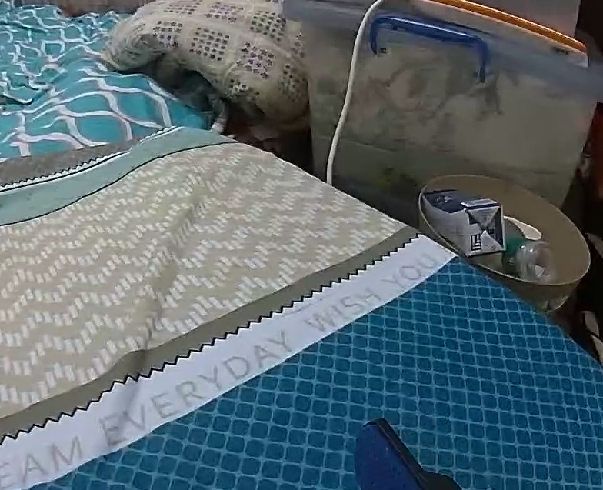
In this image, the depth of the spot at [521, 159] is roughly 577 mm.
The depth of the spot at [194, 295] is 366 mm.
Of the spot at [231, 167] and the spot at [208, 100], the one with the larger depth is the spot at [208, 100].
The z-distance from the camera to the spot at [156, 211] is 471 mm.
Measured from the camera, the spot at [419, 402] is 292 mm away.
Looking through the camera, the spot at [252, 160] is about 577 mm away.
